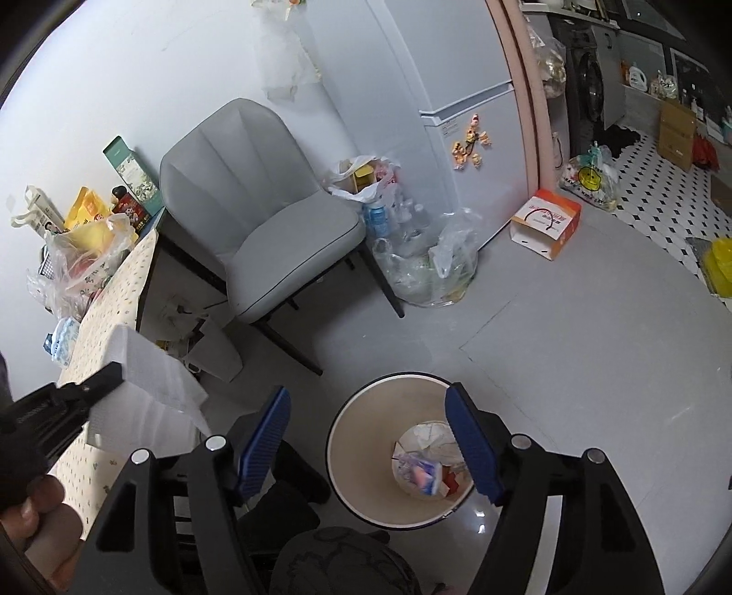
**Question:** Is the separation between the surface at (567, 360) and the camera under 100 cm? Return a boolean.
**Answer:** True

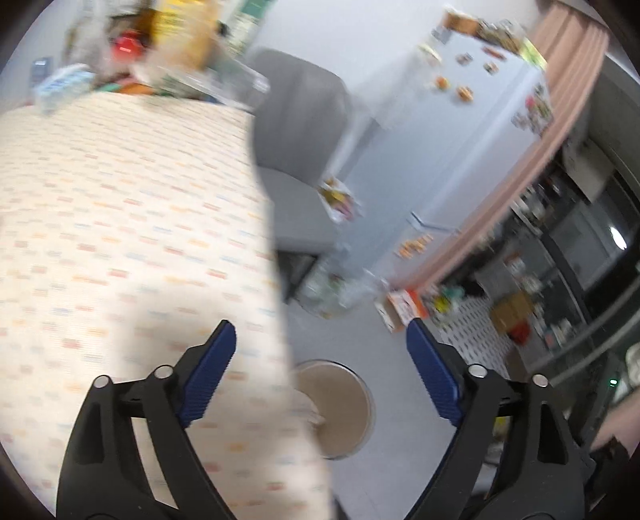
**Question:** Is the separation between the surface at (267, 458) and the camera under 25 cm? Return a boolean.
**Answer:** True

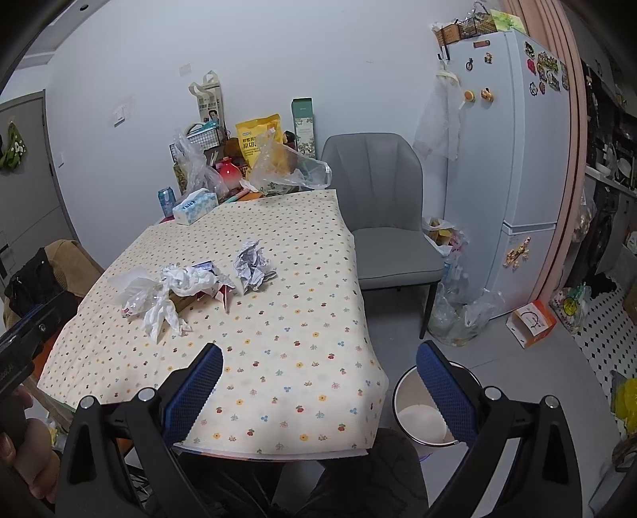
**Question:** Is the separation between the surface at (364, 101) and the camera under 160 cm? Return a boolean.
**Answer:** True

